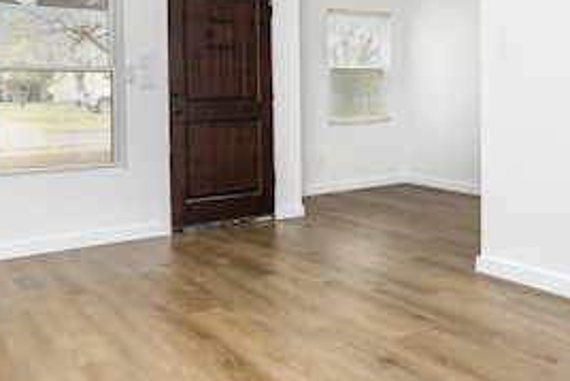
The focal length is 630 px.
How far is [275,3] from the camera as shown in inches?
227

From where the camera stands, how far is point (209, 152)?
5.60 meters

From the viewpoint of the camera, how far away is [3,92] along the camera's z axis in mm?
4888

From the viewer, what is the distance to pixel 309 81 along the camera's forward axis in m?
7.25

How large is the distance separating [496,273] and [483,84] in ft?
3.91

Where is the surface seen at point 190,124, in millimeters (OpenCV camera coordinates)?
(-766, -579, 5480)

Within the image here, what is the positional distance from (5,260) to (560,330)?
375 cm

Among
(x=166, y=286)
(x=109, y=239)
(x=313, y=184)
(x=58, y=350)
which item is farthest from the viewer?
(x=313, y=184)

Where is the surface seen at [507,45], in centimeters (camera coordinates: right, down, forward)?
(136, -88, 362)

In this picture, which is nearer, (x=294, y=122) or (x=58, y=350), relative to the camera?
(x=58, y=350)

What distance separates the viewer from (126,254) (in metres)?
4.91

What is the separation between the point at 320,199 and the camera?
7.05 m

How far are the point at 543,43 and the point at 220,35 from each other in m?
2.99

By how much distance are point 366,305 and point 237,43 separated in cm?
296

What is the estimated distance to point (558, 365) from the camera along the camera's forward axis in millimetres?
2634

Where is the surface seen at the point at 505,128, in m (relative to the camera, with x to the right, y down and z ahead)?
(1.36, -0.38, 3.72)

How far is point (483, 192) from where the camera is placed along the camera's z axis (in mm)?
3910

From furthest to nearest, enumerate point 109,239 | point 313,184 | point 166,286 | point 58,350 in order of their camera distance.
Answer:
1. point 313,184
2. point 109,239
3. point 166,286
4. point 58,350

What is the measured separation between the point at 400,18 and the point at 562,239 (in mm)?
5015

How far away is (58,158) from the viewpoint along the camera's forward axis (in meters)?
5.13

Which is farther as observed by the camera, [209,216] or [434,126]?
[434,126]

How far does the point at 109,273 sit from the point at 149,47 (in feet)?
6.13

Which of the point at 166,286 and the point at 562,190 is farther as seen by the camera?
the point at 166,286
